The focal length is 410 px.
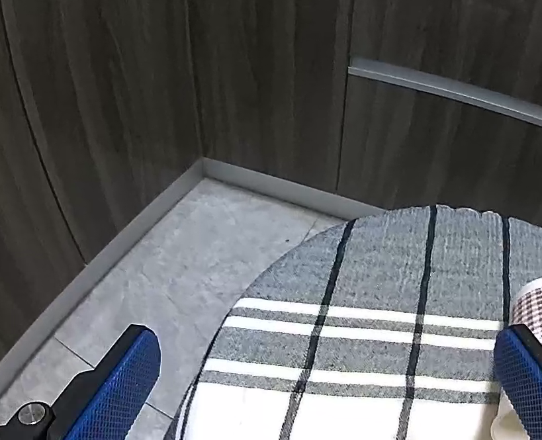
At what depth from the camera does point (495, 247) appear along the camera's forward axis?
0.931ft

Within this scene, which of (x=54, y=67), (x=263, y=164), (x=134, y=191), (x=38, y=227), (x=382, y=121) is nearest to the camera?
(x=54, y=67)

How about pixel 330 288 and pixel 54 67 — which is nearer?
pixel 330 288

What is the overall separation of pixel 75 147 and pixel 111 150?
3.79 inches

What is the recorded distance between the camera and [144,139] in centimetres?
84.9

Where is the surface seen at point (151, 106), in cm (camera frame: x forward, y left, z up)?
(82.8, 26.2, 24.1)

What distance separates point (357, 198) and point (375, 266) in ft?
2.146

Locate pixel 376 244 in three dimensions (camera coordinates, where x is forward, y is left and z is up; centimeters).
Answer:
(29.3, -7.7, -1.8)

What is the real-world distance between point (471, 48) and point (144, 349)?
69.0 cm

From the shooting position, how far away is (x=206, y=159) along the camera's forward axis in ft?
3.561

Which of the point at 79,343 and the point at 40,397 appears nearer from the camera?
the point at 40,397

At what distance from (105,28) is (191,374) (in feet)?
2.139

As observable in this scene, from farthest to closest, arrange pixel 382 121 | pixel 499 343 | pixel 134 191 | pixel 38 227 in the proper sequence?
1. pixel 134 191
2. pixel 382 121
3. pixel 38 227
4. pixel 499 343

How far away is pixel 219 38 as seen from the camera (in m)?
0.823

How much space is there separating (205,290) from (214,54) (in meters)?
0.518

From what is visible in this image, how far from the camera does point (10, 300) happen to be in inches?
24.48

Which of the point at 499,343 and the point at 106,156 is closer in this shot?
the point at 499,343

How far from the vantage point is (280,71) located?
0.804 m

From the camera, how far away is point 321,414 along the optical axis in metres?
0.200

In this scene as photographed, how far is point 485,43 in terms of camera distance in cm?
56.6

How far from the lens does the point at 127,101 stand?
29.92 inches

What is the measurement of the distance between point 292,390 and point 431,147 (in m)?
0.653

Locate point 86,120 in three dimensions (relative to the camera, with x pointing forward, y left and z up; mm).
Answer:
(683, 346, 178)
